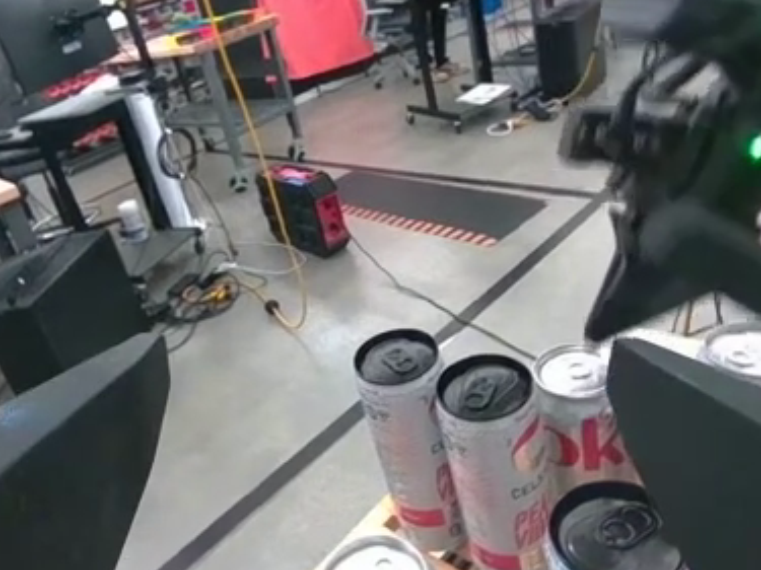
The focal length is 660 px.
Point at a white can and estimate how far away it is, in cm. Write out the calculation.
Position in the image: (490, 408)
Endpoints: (455, 483), (540, 472)
Apparent size = sqrt((540 - 455)**2 + (483 - 472)**2) = 86 px
Real size ~ 4.8 cm
Distance = focal length * real size / apparent size = 660 * 4.8 / 86 = 36.8 cm
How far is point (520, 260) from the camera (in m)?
2.766
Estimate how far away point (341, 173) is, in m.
4.247
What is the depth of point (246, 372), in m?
2.551
